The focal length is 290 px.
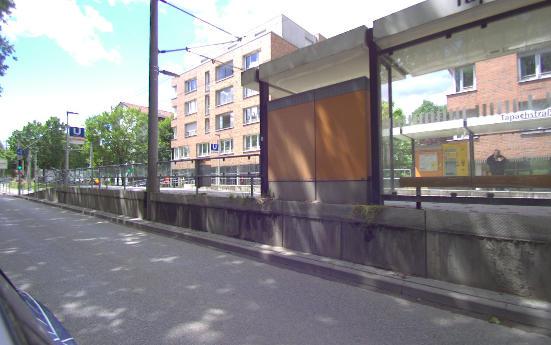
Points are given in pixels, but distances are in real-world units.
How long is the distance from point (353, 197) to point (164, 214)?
5.75 m

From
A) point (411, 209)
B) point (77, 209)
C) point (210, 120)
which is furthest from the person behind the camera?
point (210, 120)

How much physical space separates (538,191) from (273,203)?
366 centimetres

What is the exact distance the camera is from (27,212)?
40.7 feet

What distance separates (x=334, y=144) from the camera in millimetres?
4661

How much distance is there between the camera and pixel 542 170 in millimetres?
3204

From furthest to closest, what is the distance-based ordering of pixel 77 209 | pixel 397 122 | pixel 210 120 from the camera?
pixel 210 120 → pixel 77 209 → pixel 397 122

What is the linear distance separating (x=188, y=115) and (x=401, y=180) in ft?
117

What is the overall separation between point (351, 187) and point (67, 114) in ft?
55.6

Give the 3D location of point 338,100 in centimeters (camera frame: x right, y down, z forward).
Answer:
(109, -110, 461)

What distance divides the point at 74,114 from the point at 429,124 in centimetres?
1788

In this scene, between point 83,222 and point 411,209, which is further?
point 83,222

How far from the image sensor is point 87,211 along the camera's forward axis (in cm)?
1140

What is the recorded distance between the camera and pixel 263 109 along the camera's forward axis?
5738 mm

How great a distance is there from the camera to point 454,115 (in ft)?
11.8

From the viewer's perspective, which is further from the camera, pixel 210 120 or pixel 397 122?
pixel 210 120

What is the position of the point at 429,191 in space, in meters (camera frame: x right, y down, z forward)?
(2.08, 0.26, 3.77)

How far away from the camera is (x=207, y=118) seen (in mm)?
34121

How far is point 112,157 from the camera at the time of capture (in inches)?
1854

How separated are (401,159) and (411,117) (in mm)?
577

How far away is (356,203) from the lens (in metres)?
4.30

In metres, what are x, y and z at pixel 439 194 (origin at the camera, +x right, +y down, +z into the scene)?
(2.15, 0.28, 3.65)

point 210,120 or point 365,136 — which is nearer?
point 365,136
